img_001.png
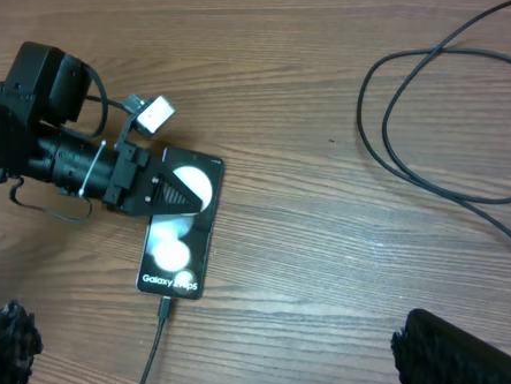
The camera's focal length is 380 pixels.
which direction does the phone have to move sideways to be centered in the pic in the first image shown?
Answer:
right
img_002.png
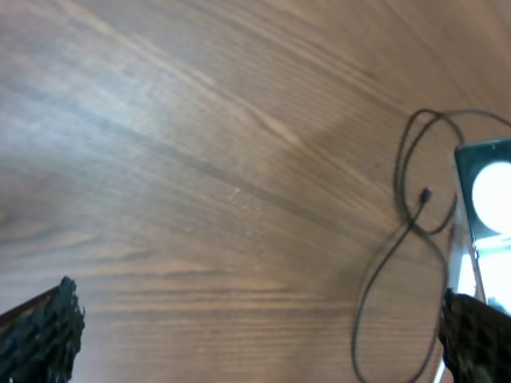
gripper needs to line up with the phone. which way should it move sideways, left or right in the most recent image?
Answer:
right
